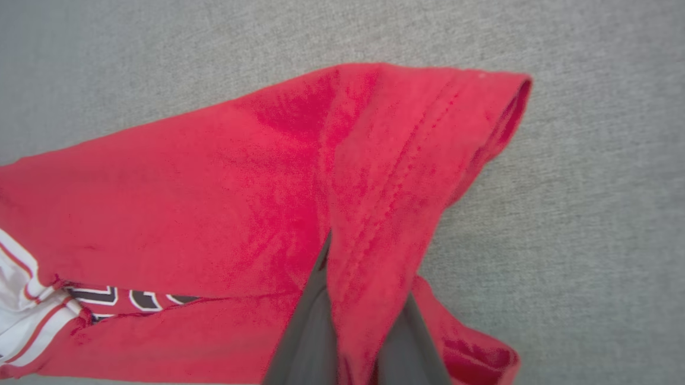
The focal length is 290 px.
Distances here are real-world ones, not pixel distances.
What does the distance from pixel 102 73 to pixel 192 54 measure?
7.8 cm

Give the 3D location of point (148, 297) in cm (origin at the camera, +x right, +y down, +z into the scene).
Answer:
(-11.2, 6.1, 16.5)

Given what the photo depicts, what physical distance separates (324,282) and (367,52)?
0.352 feet

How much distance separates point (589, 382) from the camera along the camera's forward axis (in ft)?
0.351

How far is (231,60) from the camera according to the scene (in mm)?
158

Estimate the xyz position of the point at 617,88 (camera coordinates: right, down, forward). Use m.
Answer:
(0.103, -0.039, 0.105)

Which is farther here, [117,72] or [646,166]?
[117,72]

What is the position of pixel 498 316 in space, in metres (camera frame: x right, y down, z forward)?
(0.064, 0.051, 0.117)

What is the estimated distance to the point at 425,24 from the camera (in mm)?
127

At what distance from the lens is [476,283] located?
0.119m

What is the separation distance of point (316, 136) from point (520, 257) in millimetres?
97

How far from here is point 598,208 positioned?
106 millimetres

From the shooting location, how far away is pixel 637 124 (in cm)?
10.3

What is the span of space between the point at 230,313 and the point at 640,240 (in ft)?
0.584

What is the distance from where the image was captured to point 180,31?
17.1 cm

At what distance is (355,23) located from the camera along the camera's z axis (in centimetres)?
13.7

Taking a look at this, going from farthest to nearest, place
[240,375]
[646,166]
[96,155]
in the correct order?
[96,155]
[240,375]
[646,166]

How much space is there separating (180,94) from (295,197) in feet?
0.324

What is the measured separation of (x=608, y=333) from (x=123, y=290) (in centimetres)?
24.1

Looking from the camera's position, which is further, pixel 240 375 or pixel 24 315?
pixel 24 315

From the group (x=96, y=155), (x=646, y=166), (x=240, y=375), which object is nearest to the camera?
(x=646, y=166)

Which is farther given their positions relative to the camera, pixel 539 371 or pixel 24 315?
pixel 24 315

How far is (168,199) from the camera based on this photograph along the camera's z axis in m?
0.159
